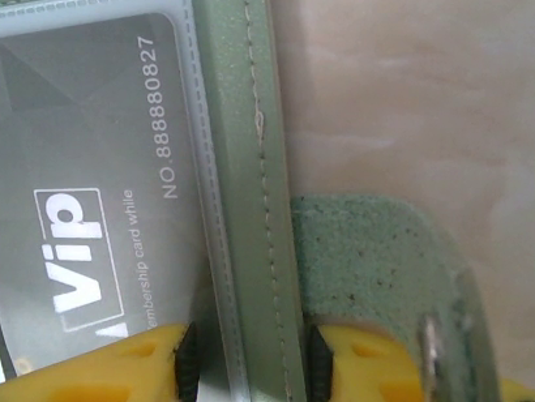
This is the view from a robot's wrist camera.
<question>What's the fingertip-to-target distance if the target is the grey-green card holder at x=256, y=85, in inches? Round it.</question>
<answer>roughly 2in</answer>
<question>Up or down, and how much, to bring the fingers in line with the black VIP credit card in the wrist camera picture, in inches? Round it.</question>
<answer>You need 1in up.</answer>
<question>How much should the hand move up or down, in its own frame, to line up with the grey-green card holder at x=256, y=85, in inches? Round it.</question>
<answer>It's 2in up.</answer>
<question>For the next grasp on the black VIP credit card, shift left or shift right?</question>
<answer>For the black VIP credit card, it's left.</answer>
